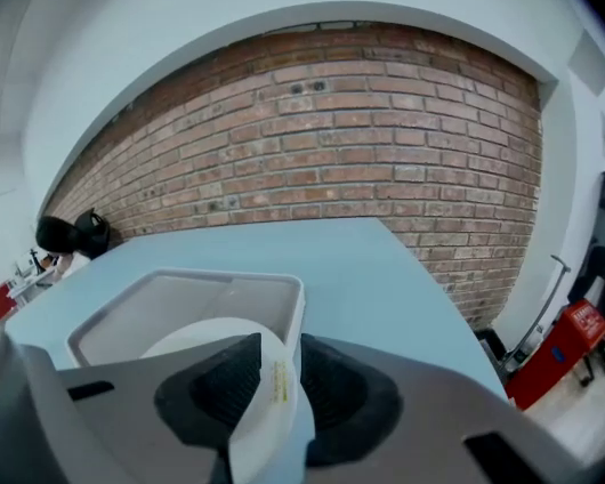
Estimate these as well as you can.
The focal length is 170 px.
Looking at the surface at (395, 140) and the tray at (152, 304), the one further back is the surface at (395, 140).
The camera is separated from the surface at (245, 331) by 16 centimeters.
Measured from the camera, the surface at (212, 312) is 19 centimeters away.
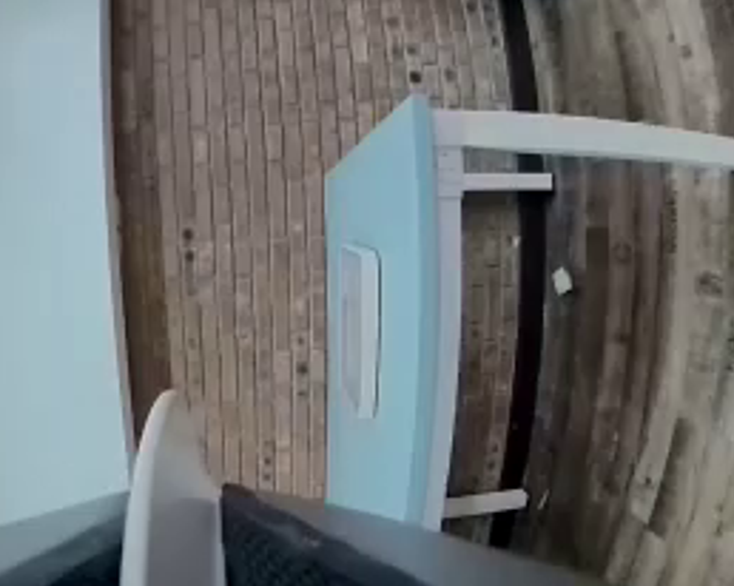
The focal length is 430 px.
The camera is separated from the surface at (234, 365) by 135 centimeters.
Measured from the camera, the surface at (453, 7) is 139 centimeters away.
